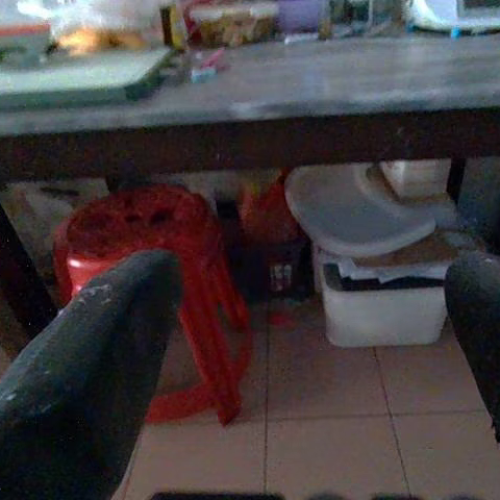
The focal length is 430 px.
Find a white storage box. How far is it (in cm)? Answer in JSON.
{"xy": [422, 177], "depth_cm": 104.1}
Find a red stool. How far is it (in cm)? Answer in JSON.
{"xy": [125, 223], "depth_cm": 75.4}
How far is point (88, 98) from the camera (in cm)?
49.8
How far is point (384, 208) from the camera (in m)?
1.033
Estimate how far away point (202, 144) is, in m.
0.498
